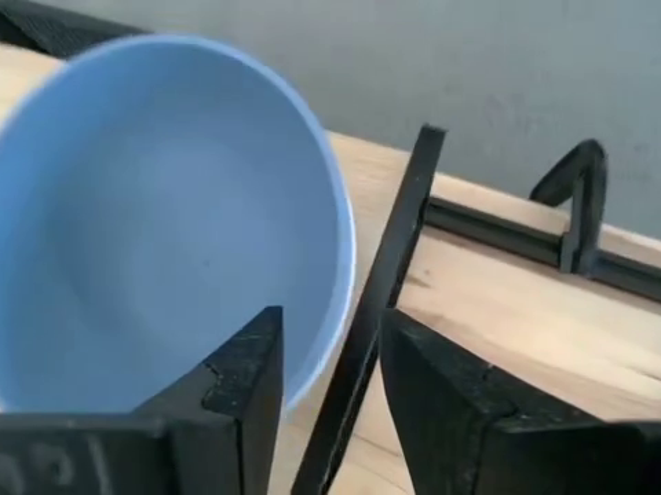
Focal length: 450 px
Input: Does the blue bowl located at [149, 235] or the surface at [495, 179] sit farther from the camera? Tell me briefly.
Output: The surface at [495, 179], I'd say.
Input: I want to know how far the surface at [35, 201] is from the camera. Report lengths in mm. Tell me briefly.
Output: Close to 179 millimeters.
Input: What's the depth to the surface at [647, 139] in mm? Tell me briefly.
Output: About 1140 millimeters from the camera.
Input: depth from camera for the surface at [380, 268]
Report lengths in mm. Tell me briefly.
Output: It's roughly 190 millimeters from the lens.
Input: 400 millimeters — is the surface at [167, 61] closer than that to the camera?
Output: yep
